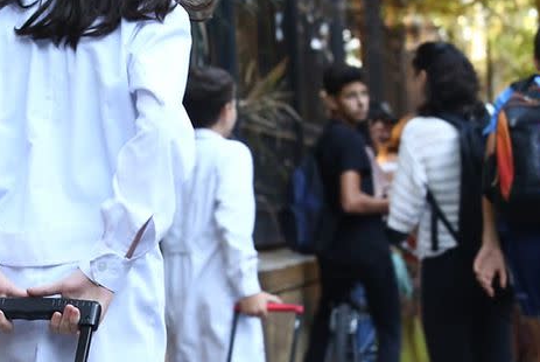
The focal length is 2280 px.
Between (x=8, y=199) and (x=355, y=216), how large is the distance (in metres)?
8.29

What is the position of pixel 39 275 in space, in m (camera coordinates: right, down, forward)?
(-0.44, 0.18, 4.37)

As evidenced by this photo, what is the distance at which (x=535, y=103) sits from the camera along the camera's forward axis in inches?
332

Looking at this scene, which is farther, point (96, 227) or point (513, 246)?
point (513, 246)

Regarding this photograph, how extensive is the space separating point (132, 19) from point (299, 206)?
840 cm

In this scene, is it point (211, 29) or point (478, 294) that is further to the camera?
point (211, 29)

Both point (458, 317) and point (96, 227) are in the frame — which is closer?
point (96, 227)

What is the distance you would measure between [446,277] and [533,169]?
3.17ft

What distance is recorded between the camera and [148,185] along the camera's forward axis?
170 inches

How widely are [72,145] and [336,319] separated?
8.12 meters

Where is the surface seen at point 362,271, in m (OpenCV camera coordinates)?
(0.51, 0.50, 12.59)

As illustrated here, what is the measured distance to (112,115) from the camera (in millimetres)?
4443

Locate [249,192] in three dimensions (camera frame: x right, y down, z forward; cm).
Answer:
(-8, 4, 874)

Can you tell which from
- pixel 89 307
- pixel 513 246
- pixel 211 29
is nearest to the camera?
pixel 89 307

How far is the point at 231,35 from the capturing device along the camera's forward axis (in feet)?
43.1

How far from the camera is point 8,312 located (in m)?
4.21

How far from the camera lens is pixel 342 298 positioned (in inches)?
506

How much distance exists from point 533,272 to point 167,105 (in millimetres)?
4343

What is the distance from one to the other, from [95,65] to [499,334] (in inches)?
191

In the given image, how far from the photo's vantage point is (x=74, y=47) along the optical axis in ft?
14.7

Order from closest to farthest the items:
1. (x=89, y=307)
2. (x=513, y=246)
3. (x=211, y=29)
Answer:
(x=89, y=307)
(x=513, y=246)
(x=211, y=29)

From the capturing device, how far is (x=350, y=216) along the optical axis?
12736 mm

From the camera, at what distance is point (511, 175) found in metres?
8.37
